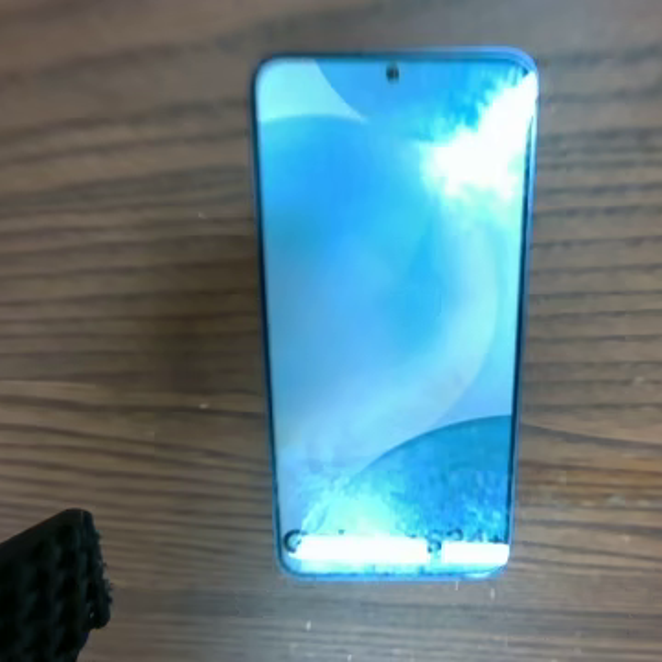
Q: Please estimate the real-world length of the phone, taking its longest visible dimension.
A: 16cm
Q: I need the width of the phone.
A: 7cm
Q: what is distance of the phone to the camera
A: 16cm
